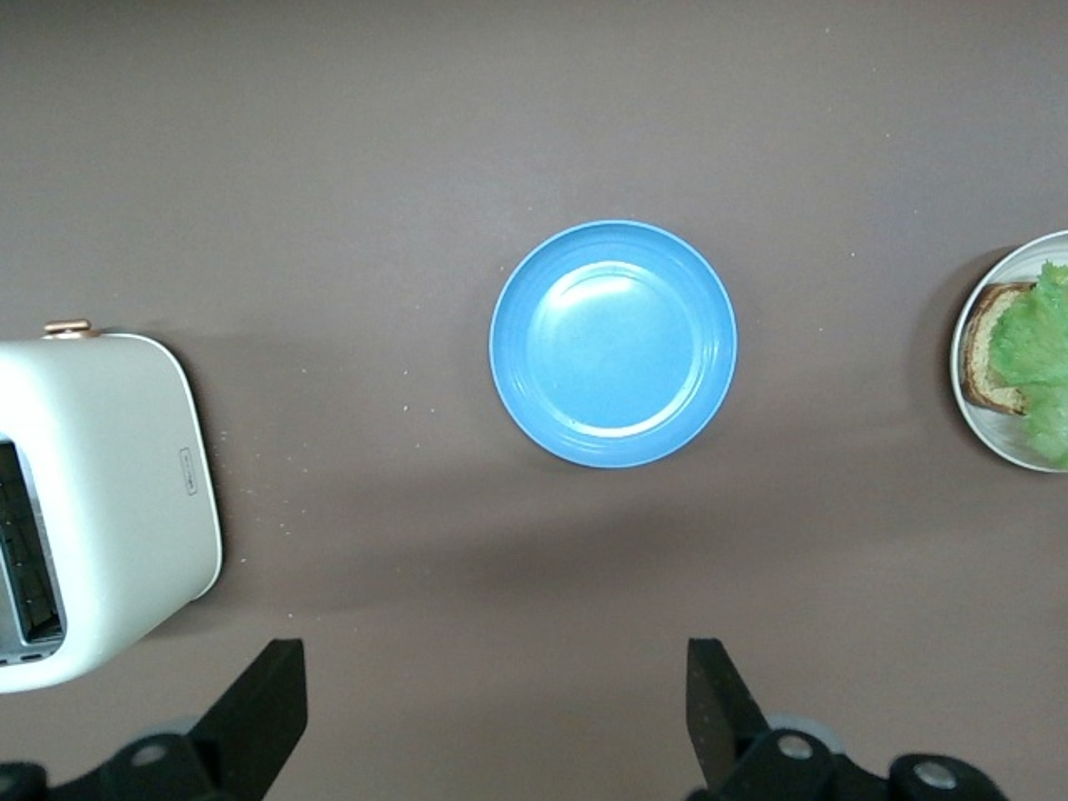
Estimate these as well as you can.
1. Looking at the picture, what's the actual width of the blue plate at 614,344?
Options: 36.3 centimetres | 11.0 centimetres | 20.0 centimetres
20.0 centimetres
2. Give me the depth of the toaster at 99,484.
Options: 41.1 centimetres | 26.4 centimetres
41.1 centimetres
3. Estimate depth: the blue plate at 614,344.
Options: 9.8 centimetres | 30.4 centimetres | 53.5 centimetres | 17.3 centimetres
53.5 centimetres
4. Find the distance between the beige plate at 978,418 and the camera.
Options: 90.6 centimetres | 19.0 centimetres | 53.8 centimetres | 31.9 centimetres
53.8 centimetres
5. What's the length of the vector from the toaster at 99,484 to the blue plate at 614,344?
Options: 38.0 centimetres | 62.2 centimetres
38.0 centimetres
